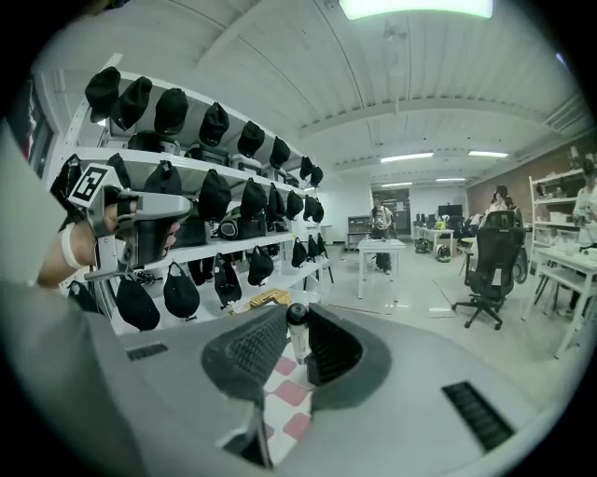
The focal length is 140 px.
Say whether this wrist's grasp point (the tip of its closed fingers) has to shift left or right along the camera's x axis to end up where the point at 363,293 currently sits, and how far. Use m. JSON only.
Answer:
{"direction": "right", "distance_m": 1.006}

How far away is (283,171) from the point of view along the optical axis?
1.282 m

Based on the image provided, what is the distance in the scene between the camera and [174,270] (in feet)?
1.482

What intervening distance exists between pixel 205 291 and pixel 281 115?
8.308 ft

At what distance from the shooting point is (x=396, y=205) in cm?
404.1

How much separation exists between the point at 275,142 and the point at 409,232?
492.7cm

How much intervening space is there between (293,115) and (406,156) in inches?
96.92

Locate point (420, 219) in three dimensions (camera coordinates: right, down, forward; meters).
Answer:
(3.874, -0.546, 3.611)

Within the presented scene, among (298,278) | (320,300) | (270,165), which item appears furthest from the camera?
(320,300)

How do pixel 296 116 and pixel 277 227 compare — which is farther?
pixel 296 116

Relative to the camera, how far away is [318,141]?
2.633 metres

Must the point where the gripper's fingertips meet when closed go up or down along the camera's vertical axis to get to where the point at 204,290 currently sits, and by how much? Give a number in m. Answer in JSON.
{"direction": "down", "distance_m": 0.362}

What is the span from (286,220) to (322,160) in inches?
100.83

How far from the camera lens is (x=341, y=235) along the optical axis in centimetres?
481.9

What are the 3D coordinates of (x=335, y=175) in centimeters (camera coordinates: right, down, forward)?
(113.6, -186.7, 401.1)

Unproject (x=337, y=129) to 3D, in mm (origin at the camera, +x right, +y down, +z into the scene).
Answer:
(666, -1839, 2004)

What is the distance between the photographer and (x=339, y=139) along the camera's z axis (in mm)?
2548

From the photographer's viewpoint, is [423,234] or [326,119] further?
[423,234]

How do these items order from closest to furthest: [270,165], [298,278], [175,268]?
1. [175,268]
2. [270,165]
3. [298,278]

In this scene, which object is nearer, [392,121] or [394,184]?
[392,121]

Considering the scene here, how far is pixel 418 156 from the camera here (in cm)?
216.3

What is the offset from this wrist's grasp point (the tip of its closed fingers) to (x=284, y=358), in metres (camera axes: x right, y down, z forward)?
(-0.038, 0.368, 0.287)

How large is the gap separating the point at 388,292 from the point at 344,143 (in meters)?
3.071

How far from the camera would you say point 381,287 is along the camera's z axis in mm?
2044

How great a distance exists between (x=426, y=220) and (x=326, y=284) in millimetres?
3757

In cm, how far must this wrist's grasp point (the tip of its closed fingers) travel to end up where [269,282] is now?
114.7

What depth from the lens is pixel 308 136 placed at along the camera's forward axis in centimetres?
218.0
